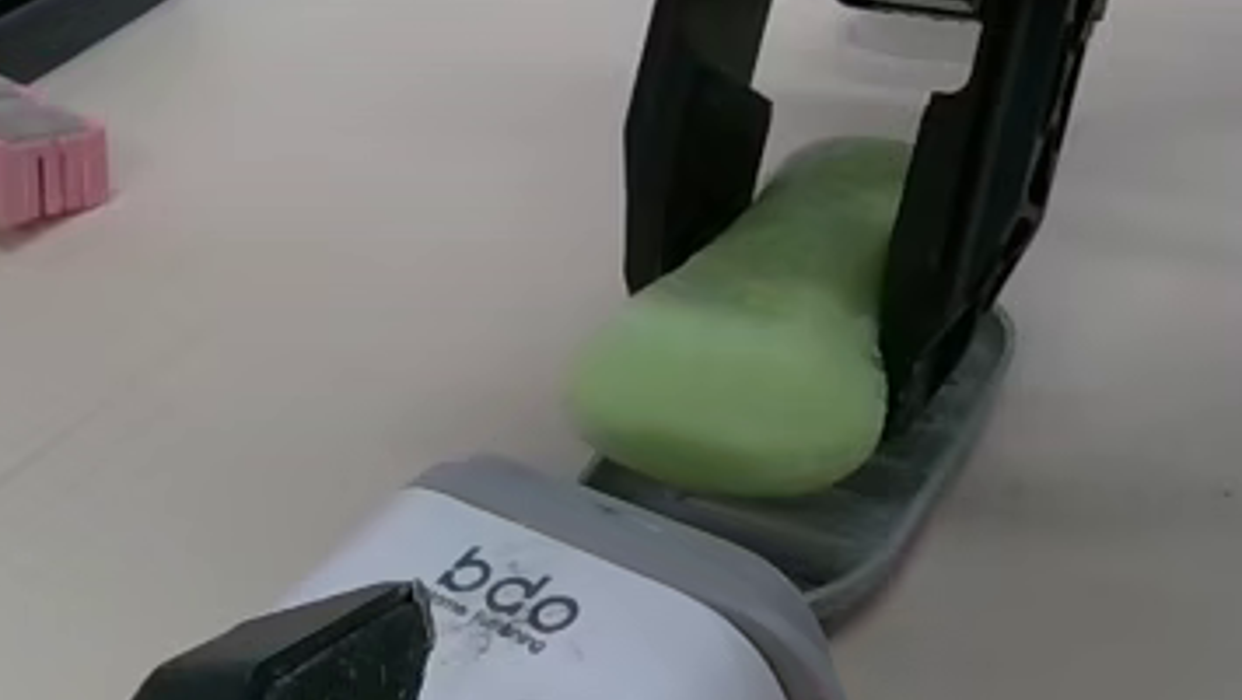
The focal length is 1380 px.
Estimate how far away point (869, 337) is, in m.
0.190
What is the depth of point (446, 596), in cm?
15.7
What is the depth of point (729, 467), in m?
0.186
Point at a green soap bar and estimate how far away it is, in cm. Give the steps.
Position in the image: (732, 379)
Edges: (630, 301), (877, 324)
Size in the image = √((877 - 630)² + (324 - 301)²) = 248 px
Physical size ≈ 3.5 cm
Distance = focal length × physical size / size in the image = 1380 × 3.5 / 248 = 19.5 cm
